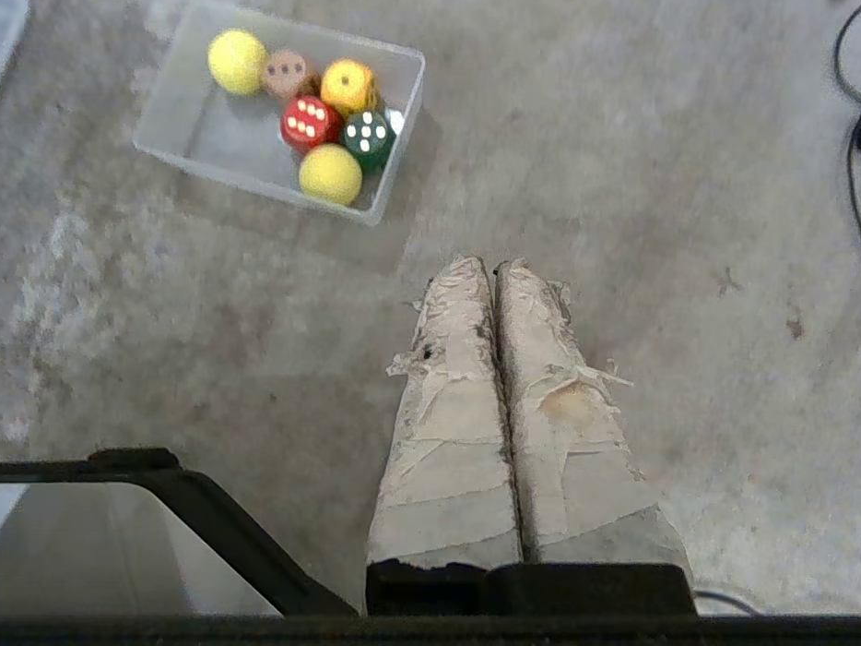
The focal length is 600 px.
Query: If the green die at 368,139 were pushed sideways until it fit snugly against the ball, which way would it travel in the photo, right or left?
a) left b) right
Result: a
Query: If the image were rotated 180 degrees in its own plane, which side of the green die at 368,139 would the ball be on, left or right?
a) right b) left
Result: a
